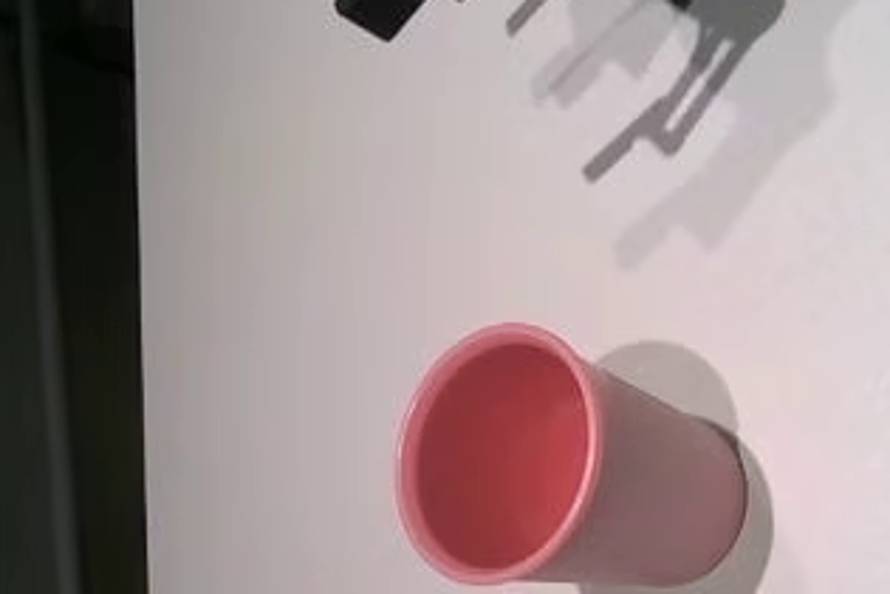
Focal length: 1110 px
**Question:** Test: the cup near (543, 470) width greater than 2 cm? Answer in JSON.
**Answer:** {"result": true}

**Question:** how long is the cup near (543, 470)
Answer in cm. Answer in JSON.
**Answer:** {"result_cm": 9.6}

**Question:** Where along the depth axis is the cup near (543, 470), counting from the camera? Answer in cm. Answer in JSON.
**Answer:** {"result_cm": 32.9}

